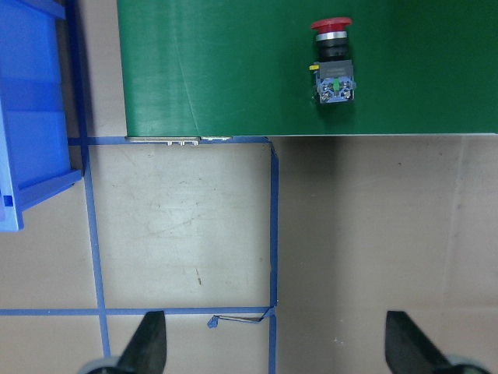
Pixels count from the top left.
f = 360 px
1. how far ahead along the gripper direction is the red-capped button at pixel (329,25)
In inches, please. Return JSON.
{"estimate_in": 8}
2. Left or right: which way must the jaws travel to line up with the red-capped button at pixel (329,25)? Return JSON.
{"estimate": "right"}
3. What's the vertical misalignment between the gripper heading and the red-capped button at pixel (329,25), seen in the wrist cam, in inches? Return JSON. Positive means up.
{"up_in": 8}
